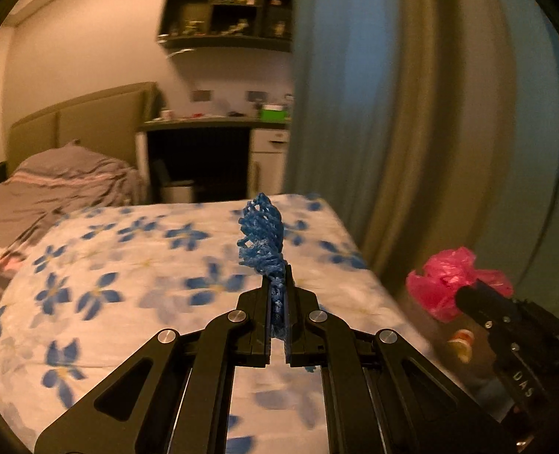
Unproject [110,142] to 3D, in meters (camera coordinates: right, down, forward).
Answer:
(-1.199, -0.583, 1.187)

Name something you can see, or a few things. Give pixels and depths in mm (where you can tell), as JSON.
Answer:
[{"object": "pink bag", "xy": [446, 278], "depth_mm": 136}, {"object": "desk", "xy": [213, 145], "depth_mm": 1401}, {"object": "flowered bedspread", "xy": [131, 263], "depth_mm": 352}, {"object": "grey striped blanket", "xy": [50, 182]}, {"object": "blue foam net sleeve", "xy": [261, 237]}]

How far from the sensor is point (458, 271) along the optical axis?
0.439 feet

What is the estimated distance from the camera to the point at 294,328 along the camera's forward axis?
73 millimetres

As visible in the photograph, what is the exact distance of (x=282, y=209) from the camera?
1.948 ft

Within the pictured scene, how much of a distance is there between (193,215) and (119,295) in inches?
11.22

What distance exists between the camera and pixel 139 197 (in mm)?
1153

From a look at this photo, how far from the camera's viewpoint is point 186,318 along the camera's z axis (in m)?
0.282

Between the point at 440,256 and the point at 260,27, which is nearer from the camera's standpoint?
the point at 440,256

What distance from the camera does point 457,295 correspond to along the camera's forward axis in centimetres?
12.3

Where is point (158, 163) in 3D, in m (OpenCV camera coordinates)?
(-0.842, -0.436, 1.365)

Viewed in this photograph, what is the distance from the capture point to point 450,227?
0.398 meters

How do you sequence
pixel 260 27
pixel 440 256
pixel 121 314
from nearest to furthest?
pixel 440 256 → pixel 121 314 → pixel 260 27

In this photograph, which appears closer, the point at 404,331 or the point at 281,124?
the point at 404,331

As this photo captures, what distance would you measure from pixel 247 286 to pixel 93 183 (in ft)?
4.029

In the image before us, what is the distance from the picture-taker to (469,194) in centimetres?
34.0

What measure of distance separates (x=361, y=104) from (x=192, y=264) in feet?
2.037

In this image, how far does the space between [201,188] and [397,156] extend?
1.316m
